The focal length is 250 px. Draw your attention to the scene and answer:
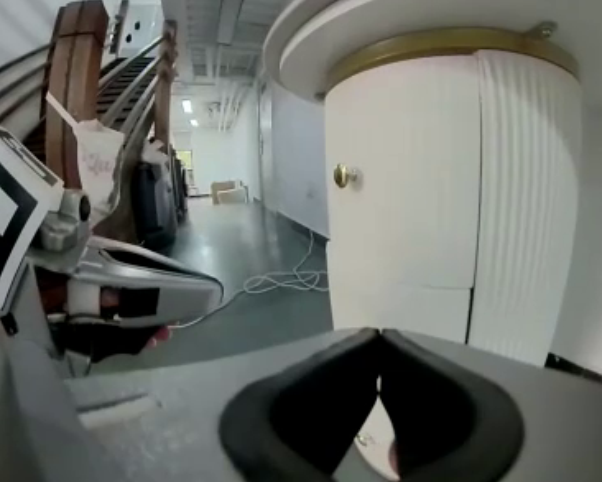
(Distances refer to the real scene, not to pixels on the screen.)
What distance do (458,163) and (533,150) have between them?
78 mm

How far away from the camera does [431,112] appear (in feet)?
0.593

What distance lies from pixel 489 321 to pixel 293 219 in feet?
7.926

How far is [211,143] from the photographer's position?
15.525 ft

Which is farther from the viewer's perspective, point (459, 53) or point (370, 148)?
point (370, 148)

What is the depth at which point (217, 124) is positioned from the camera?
4.618 metres

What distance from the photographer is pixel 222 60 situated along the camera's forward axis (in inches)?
146.06

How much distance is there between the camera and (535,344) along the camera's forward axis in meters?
0.225

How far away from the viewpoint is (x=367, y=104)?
0.224m

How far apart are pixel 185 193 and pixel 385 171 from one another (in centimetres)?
439.2

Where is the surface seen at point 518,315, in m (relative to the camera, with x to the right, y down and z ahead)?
(0.233, 0.093, 0.206)

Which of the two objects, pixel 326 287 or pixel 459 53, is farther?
pixel 326 287

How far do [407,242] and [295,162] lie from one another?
7.174 ft

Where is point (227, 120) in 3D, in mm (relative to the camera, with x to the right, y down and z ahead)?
(-1498, -2233, 4597)

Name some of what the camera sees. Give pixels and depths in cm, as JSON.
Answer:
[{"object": "ribbed panel", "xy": [525, 199], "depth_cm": 16.7}]

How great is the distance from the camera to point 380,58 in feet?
0.647

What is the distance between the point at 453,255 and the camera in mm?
208

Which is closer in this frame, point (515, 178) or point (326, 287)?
point (515, 178)
